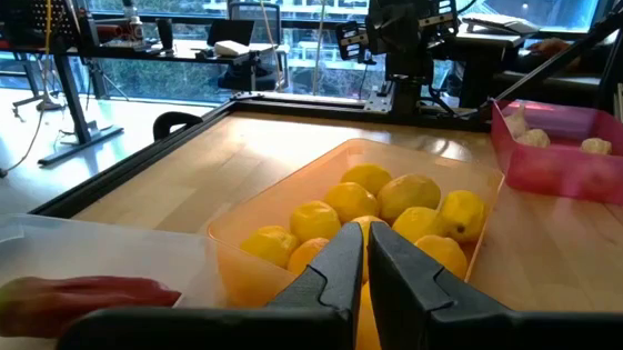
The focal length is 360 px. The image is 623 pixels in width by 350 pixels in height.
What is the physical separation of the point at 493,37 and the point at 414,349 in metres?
1.072

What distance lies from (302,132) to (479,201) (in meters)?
0.381

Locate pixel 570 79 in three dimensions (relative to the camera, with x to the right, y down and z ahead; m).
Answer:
(0.610, -0.225, 0.806)

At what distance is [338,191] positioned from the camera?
0.371 meters

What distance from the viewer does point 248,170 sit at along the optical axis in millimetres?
523

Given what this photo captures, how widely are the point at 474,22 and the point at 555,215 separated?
0.858 meters

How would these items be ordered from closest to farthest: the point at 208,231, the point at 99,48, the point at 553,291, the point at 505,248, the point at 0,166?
1. the point at 208,231
2. the point at 553,291
3. the point at 505,248
4. the point at 99,48
5. the point at 0,166

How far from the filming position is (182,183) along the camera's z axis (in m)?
0.482

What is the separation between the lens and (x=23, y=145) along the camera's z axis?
2.939 m

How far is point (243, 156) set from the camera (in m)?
0.568

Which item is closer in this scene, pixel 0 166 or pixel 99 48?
pixel 99 48

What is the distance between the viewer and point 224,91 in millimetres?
3588

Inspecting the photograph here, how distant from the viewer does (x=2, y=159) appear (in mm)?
2676

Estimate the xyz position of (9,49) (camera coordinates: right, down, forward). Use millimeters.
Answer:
(-1756, -732, 2182)

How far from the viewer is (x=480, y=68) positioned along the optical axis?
939 millimetres

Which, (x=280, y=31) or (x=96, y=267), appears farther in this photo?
(x=280, y=31)

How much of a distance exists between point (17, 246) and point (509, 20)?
1.271m

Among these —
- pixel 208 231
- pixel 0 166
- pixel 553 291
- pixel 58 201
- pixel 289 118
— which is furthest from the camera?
pixel 0 166

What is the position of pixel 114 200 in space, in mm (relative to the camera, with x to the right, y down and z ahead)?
(-234, 30, 440)

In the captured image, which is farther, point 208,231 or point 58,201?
point 58,201

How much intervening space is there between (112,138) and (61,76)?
1.940 ft

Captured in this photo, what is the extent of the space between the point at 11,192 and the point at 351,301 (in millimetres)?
2829

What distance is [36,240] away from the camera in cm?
28.5
